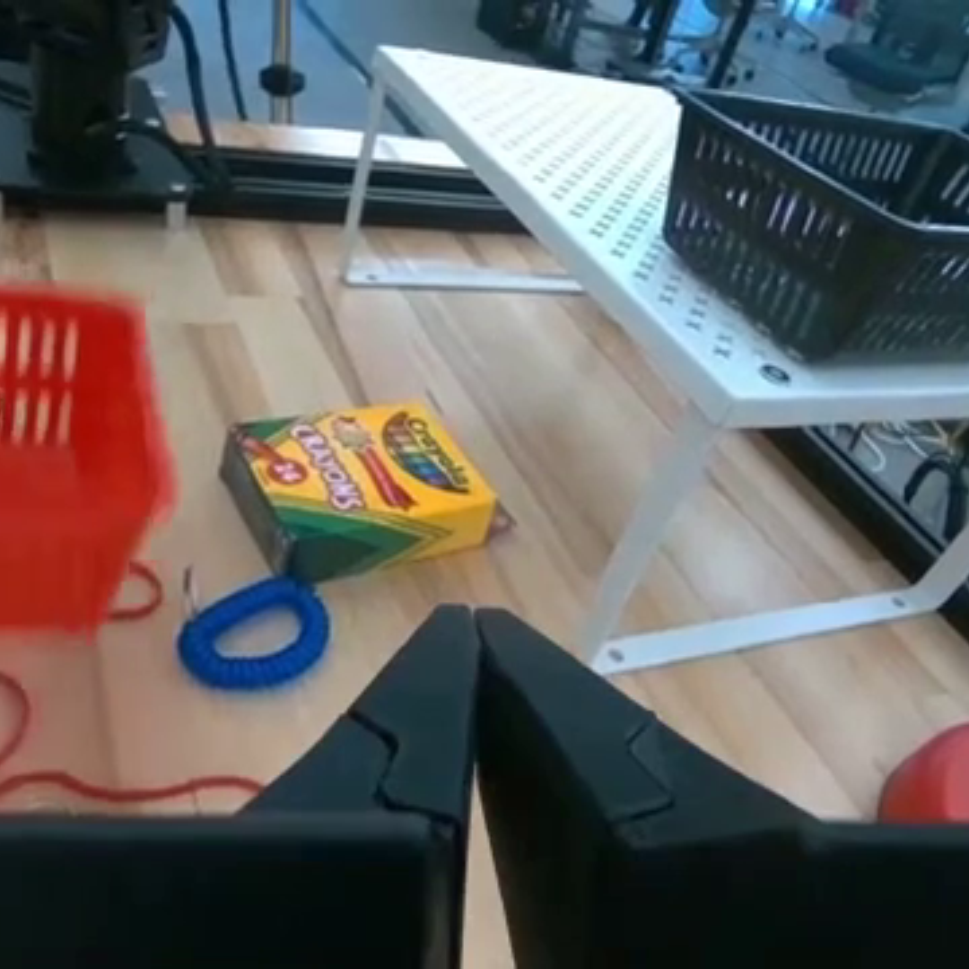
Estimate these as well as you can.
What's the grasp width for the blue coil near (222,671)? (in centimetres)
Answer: 5.4
